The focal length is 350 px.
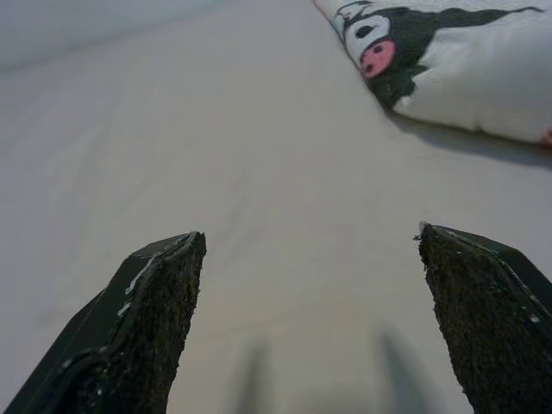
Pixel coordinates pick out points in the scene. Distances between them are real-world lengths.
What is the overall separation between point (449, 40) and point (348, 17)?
0.528 feet

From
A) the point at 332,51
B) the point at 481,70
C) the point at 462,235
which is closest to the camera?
the point at 462,235

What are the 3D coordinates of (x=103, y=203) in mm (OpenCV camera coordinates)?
(-163, -3, 325)

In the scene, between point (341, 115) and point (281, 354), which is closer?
point (281, 354)

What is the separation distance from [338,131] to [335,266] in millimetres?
142

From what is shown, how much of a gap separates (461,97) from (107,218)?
0.313 meters

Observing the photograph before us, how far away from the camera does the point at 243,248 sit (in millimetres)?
249

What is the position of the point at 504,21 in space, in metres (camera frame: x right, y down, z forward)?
(0.178, -0.147, 0.275)

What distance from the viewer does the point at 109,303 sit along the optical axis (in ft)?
0.213

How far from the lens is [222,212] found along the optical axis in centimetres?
28.0

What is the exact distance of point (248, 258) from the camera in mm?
242

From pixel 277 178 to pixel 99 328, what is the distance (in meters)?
0.238

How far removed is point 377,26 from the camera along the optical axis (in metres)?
0.364

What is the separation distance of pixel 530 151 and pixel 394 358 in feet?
0.583

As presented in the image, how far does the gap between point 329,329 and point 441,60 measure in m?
0.231

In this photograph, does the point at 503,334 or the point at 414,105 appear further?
the point at 414,105

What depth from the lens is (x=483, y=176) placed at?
0.786ft

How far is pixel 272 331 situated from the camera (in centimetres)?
20.2

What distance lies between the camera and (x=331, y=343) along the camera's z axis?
0.190 m

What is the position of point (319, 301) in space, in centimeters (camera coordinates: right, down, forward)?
(2.4, 5.6, 20.8)

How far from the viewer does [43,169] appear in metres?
0.394

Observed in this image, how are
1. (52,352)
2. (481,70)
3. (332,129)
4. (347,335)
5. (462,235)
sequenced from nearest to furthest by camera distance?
1. (52,352)
2. (462,235)
3. (347,335)
4. (481,70)
5. (332,129)

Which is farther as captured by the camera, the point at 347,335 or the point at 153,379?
the point at 347,335
